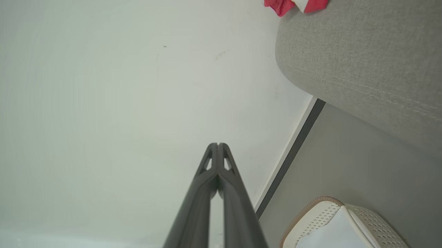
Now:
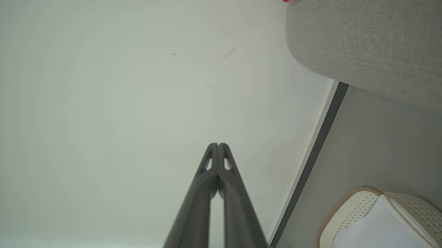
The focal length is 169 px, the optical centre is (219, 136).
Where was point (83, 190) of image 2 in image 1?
[44, 176]
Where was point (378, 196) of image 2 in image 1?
[339, 207]
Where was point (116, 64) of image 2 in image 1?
[100, 46]
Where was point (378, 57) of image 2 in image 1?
[353, 80]
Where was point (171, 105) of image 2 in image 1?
[154, 97]
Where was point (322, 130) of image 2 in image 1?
[296, 141]
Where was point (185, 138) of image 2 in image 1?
[164, 132]
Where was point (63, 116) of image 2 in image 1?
[32, 92]
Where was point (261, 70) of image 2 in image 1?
[248, 76]
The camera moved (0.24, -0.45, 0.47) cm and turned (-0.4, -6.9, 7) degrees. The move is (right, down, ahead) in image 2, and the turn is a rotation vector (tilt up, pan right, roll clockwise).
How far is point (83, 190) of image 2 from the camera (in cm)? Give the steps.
Same point in image 1: (44, 176)
Lens distortion: too large to triangulate
Depth by eye ≈ 72.2 cm
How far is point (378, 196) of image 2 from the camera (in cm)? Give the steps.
Same point in image 1: (339, 207)
Lens distortion: too large to triangulate
Depth by eye ≈ 34.0 cm
